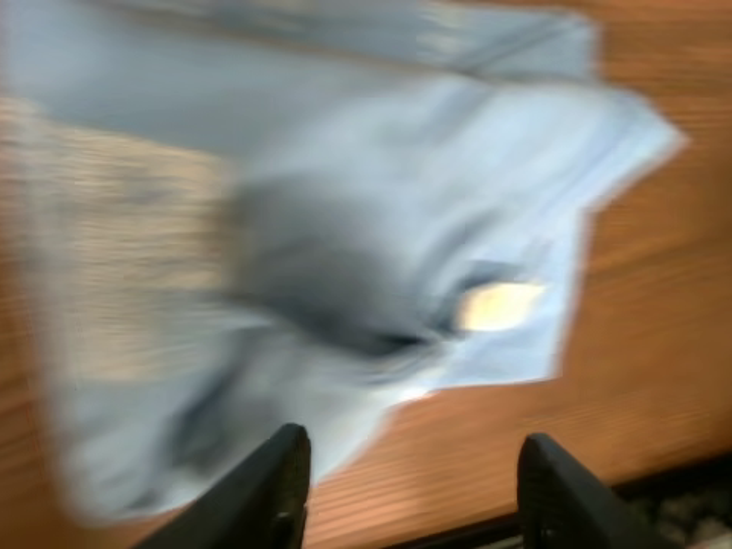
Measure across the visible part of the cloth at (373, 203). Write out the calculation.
Actual span ≈ 30.0 cm
Edge pixels: (28, 266), (671, 149)
Span in pixels = √((671 - 28)² + (266 - 149)²) = 654 px
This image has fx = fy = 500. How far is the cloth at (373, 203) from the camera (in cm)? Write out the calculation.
Depth = focal length × actual span / span in pixels = 500 × 30.0 / 654 = 22.9 cm
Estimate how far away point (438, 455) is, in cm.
30.9
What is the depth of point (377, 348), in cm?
26.1
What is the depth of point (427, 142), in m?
0.218
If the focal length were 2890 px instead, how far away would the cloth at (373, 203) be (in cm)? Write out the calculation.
Depth = focal length × actual span / span in pixels = 2890 × 30.0 / 654 = 132.6 cm
